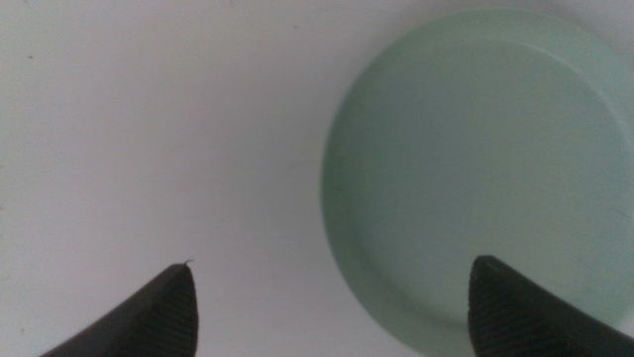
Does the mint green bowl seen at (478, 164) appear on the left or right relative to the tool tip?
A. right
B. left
A
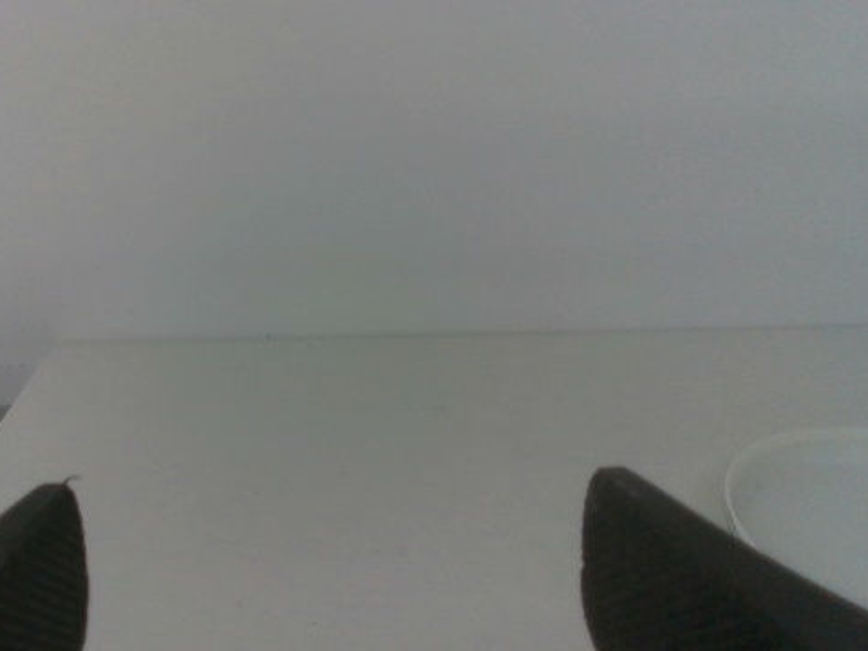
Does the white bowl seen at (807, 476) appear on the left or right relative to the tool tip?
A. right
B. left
A
